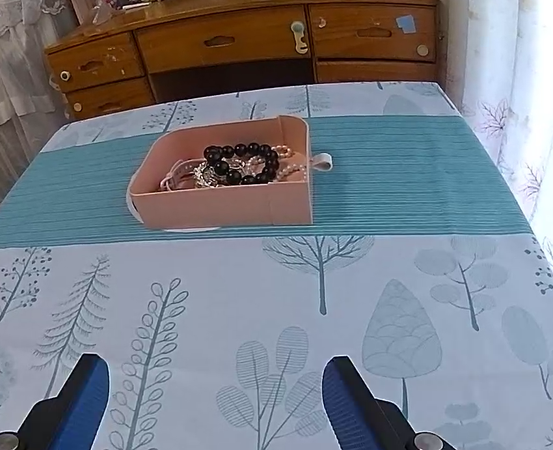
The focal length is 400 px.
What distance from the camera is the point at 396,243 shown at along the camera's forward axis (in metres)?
0.342

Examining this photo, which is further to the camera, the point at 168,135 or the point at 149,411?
the point at 168,135

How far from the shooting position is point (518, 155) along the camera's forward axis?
56.0 centimetres

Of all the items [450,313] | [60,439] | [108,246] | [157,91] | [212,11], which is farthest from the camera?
[157,91]

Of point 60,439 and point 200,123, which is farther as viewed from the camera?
point 200,123

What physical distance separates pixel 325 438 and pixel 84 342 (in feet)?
0.690

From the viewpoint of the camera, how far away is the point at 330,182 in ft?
1.364

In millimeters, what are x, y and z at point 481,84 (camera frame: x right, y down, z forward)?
(410, -280, 678)

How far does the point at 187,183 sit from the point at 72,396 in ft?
1.207

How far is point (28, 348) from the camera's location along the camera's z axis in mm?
295

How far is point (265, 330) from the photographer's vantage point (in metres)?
0.291

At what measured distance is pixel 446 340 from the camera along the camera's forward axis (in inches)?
10.44

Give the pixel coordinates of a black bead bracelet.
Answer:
(241,160)

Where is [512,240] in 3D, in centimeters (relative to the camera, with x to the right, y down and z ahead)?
(22.3, 0.9, 32.8)

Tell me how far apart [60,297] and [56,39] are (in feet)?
4.147

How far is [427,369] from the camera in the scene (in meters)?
0.251

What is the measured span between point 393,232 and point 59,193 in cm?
42.0

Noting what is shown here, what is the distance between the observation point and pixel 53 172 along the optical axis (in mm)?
529

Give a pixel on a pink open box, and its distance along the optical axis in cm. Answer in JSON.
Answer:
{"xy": [224, 209], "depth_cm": 36.8}
